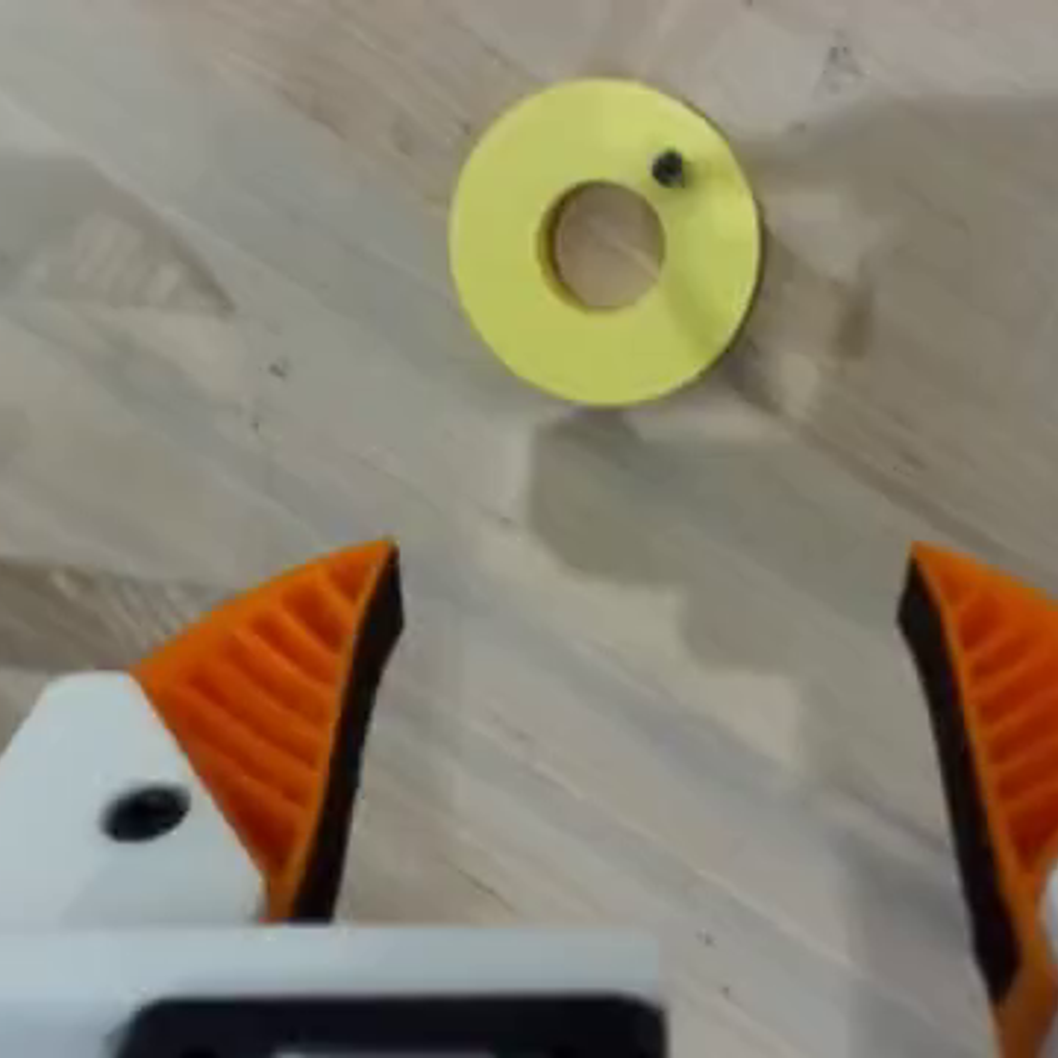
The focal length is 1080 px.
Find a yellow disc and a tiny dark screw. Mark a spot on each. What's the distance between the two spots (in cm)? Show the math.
Yellow disc: at (583, 133), depth ≈ 29.6 cm
Tiny dark screw: at (665, 171), depth ≈ 29.3 cm
Difference across the image ≈ 2.5 cm
Depth difference = 29.6 - 29.3 = 0.3 cm
Straight-line distance = √(difference across the image² + depth difference²) = √(2.5² + 0.3²) = 2.5 cm
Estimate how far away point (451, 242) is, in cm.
31.1
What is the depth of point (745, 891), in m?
0.378
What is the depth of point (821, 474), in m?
0.330
